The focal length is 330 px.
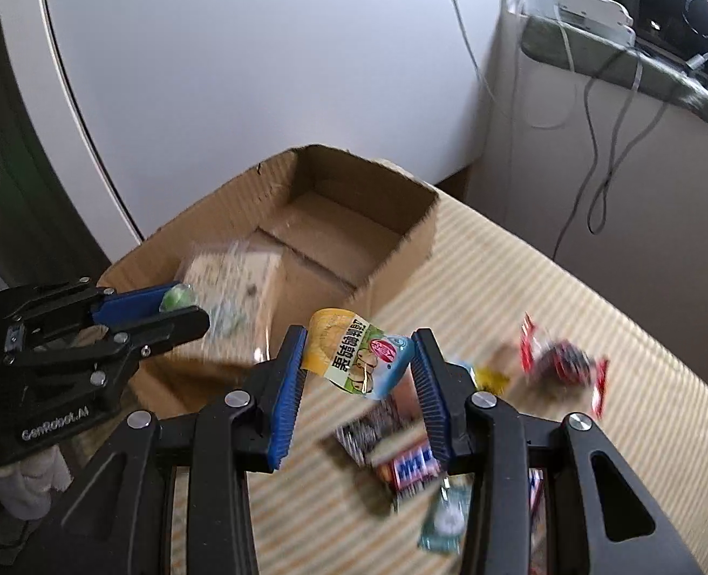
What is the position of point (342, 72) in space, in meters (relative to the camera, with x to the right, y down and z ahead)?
(-0.013, -0.240, 0.316)

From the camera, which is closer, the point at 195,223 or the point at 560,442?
the point at 560,442

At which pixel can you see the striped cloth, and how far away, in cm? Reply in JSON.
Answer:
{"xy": [596, 343], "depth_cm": 22.1}

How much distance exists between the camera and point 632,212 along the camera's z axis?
40.0 cm

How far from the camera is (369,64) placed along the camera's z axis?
0.329 m

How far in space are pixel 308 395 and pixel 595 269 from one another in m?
0.588

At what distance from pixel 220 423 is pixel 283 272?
200 mm

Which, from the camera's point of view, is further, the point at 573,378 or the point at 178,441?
the point at 573,378

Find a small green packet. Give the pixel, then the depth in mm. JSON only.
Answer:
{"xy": [444, 520], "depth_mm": 159}

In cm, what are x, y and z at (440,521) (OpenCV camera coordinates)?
(5.1, 14.3, 15.9)

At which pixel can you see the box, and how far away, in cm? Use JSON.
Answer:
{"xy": [408, 240], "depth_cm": 21.9}

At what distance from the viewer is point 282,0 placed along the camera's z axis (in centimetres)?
21.7

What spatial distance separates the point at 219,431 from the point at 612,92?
0.587 m

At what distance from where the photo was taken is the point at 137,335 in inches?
4.98

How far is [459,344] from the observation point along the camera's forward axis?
239 millimetres

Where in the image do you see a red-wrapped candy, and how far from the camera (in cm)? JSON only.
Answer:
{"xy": [564, 360], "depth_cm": 18.8}

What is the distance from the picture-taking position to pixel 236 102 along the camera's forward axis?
267mm

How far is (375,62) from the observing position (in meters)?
0.332

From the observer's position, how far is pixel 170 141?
247 mm

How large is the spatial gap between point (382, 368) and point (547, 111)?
0.565m

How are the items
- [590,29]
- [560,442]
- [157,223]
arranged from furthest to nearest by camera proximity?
[590,29] → [157,223] → [560,442]
